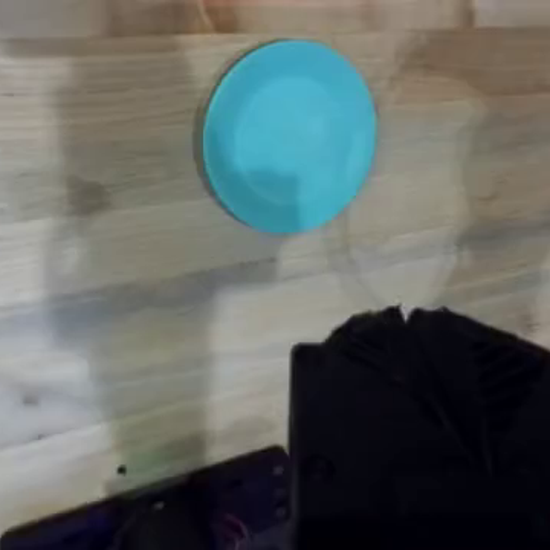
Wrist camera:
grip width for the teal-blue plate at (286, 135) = 12 centimetres.
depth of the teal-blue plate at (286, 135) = 34 centimetres.
